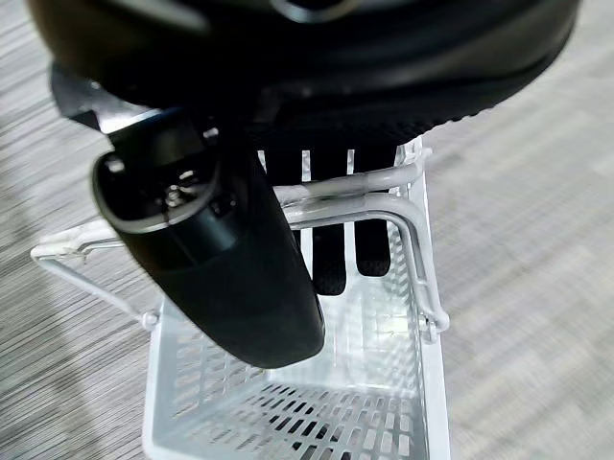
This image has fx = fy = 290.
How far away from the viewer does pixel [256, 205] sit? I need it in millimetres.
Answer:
~63 millimetres
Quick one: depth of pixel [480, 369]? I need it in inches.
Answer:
~21.5 inches
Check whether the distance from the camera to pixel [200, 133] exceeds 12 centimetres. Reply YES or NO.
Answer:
NO
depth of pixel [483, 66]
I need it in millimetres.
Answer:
~51 millimetres
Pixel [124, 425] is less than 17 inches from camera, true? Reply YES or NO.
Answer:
NO
